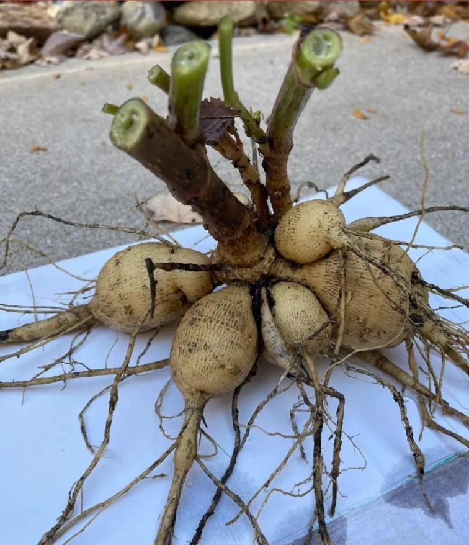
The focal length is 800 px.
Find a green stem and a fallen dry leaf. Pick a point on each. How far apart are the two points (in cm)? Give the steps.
Green stem: pixel (292, 107), depth ≈ 50.8 cm
Fallen dry leaf: pixel (170, 211), depth ≈ 83.7 cm
Gap in the image plane ≈ 11.2 cm
Depth gap = 83.7 - 50.8 = 32.9 cm
Total distance = √(gap in the image plane² + depth gap²) = √(11.2² + 32.9²) = 34.8 cm
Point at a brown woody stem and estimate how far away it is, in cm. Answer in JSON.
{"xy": [188, 180], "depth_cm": 48.8}
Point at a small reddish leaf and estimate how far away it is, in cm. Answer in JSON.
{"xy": [214, 119], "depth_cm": 51.4}
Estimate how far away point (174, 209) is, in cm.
83.8
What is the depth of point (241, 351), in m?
0.540
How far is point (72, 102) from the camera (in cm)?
116.3
